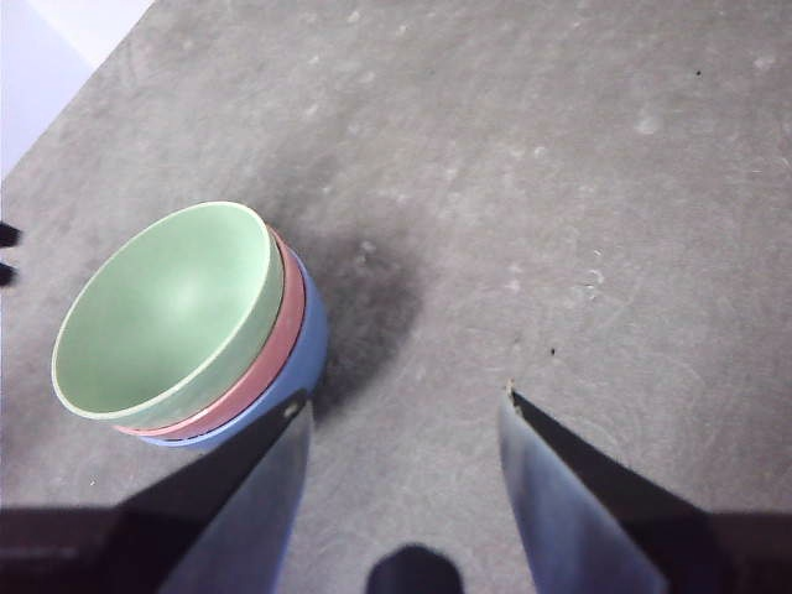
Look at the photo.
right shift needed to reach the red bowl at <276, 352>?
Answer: no
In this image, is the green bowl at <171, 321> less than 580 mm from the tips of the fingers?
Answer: yes
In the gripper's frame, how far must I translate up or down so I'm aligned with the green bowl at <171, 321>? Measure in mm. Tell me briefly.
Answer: Go 87 mm down.
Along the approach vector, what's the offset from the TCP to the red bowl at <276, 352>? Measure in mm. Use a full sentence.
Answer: Only counting the approach direction, the red bowl at <276, 352> is forward of the fingertip plane by 159 mm.
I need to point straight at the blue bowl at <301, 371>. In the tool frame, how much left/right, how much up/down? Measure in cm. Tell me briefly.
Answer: Shift 6.1 cm to the left and 8.8 cm down.
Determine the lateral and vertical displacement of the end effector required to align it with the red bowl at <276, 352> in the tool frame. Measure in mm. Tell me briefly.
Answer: Shift 70 mm to the left and 67 mm down.
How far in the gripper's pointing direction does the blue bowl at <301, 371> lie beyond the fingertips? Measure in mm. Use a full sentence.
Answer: The blue bowl at <301, 371> lies ahead of the gripper tips, along the gripper axis, by 173 mm.
